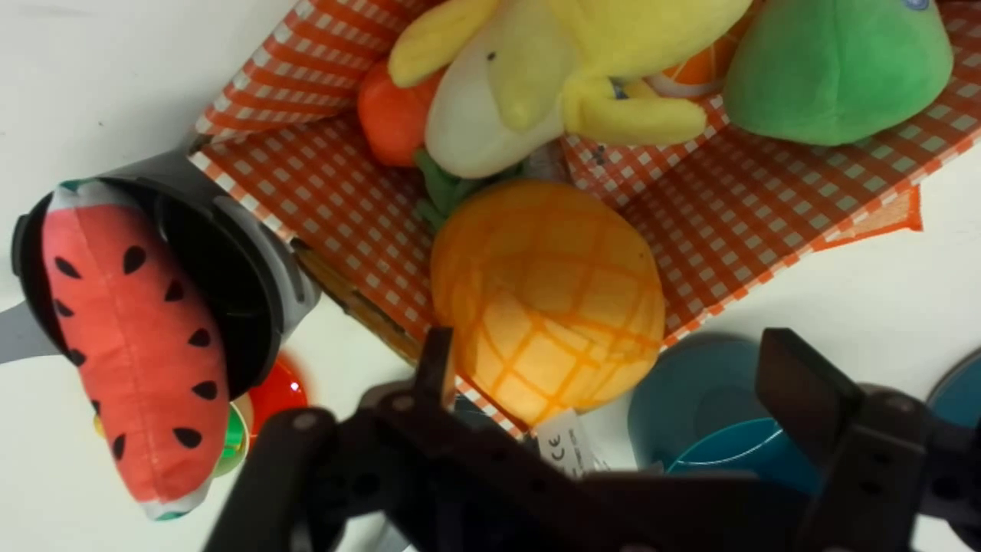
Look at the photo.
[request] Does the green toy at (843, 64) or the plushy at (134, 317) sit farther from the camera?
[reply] the plushy
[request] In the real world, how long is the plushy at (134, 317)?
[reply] 13.1 centimetres
